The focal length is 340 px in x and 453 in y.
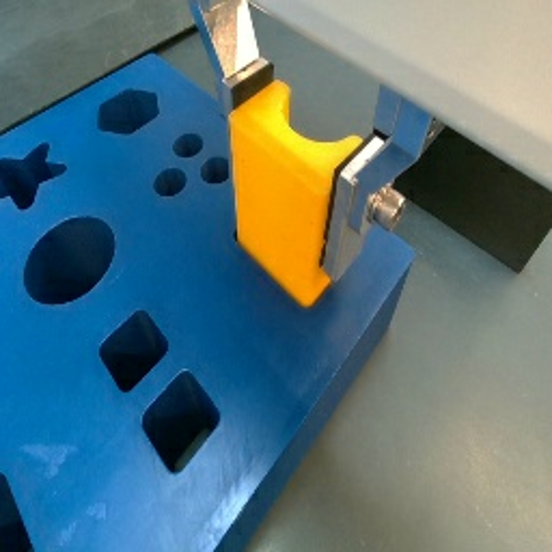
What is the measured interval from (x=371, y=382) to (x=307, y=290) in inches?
2.80

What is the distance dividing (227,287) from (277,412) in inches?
1.95

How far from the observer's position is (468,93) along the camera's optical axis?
64 mm

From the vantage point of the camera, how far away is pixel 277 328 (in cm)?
14.4

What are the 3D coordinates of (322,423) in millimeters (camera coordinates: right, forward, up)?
(25, 162, -52)

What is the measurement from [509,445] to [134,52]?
0.396m

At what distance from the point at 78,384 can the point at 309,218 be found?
102mm

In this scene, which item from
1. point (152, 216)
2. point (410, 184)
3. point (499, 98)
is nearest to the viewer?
point (499, 98)

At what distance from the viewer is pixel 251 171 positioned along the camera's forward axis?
0.131 m

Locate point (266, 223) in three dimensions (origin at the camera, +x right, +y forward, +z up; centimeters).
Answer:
(-0.1, 13.8, 1.7)

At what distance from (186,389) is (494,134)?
4.91 inches

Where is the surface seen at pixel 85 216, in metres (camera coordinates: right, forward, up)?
(-0.097, 0.177, 0.024)

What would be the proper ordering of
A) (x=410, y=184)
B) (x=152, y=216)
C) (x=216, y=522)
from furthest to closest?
(x=410, y=184) > (x=152, y=216) > (x=216, y=522)

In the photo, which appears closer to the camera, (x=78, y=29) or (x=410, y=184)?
(x=410, y=184)

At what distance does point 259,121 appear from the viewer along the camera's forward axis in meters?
0.124

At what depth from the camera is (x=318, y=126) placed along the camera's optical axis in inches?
11.67

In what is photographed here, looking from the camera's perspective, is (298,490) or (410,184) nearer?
(298,490)

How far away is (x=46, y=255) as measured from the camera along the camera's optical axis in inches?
6.88

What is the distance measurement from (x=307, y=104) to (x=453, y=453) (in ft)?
0.800

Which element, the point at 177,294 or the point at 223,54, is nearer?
the point at 223,54

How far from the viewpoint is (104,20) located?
33.0 cm

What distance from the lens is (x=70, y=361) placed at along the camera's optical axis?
13.8cm

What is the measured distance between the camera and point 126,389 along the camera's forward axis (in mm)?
163
